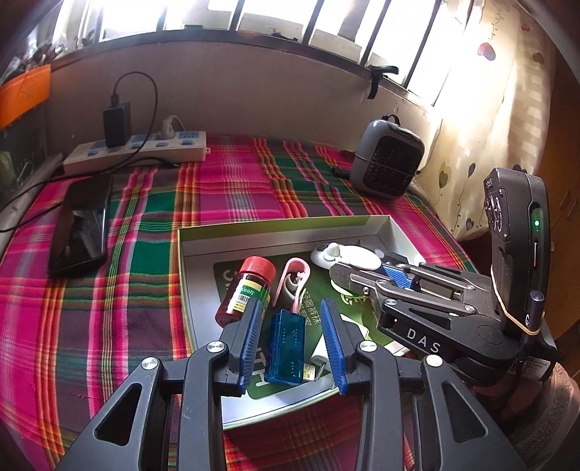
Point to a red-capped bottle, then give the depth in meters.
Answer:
(250, 286), 0.146 meters

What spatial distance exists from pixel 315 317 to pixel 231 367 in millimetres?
113

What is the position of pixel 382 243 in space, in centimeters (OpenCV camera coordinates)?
(12.1, -0.4, 27.2)

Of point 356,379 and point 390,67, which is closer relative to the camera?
point 356,379

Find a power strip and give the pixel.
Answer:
(175, 152)

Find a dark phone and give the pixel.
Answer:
[82, 228]

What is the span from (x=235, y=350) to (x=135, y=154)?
313 millimetres

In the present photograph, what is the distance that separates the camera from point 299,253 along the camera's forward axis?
222 millimetres

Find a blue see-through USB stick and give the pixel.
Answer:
(285, 348)

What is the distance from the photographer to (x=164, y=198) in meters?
0.225

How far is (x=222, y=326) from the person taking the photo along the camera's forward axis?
0.142 meters

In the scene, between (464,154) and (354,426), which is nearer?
(354,426)

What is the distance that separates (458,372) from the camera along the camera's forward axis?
0.227 ft

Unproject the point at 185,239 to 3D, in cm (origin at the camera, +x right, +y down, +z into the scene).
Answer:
(-8.5, -0.6, 17.0)

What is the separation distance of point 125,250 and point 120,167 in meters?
0.169

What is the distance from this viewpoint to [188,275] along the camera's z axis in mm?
172

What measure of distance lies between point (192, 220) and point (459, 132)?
636mm

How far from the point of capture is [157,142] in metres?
0.271

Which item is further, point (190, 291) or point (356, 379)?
point (190, 291)

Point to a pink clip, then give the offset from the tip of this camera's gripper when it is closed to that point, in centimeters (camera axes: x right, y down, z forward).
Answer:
(294, 281), offset (0.5, -0.6, 5.4)

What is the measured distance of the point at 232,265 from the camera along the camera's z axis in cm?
19.1

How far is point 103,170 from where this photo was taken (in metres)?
0.230

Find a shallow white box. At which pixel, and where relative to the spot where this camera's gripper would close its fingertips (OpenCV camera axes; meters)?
[283, 225], offset (-0.005, -0.053, 0.073)
